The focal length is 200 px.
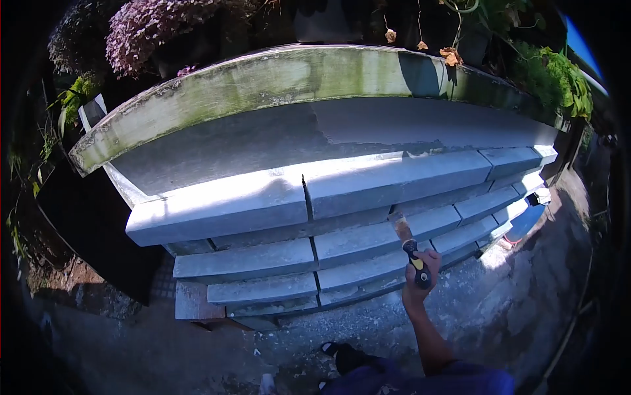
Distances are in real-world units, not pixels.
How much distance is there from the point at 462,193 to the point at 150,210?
111.4 centimetres

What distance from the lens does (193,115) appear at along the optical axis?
236 mm

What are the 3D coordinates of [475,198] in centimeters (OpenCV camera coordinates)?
(75.5, -0.1, 73.7)

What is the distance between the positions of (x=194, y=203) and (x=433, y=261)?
1.772ft

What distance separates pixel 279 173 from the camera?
1.512ft

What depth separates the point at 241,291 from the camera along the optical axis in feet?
2.604

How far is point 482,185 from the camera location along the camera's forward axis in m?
0.713

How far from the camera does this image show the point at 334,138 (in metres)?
0.425

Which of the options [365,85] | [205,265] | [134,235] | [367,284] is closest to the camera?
[365,85]

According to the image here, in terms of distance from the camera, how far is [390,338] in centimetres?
121.8

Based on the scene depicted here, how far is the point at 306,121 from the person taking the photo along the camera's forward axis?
1.257ft

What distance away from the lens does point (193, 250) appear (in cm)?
60.5

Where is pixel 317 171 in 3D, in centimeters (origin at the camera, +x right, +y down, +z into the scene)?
(0.4, -6.3, 47.1)

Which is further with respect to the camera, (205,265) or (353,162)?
(205,265)

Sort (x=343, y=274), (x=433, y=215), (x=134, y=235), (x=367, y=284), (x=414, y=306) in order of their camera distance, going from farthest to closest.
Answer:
(x=367, y=284), (x=343, y=274), (x=433, y=215), (x=134, y=235), (x=414, y=306)

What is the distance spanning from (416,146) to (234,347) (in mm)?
1771

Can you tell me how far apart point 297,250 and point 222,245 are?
25.9 cm

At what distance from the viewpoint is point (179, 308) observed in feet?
3.362

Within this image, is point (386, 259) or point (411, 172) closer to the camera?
point (411, 172)

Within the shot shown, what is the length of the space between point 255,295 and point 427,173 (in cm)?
79.6

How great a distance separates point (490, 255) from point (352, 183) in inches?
93.80

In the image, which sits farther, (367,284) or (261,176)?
(367,284)

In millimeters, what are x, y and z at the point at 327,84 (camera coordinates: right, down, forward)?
(16, -158, 248)
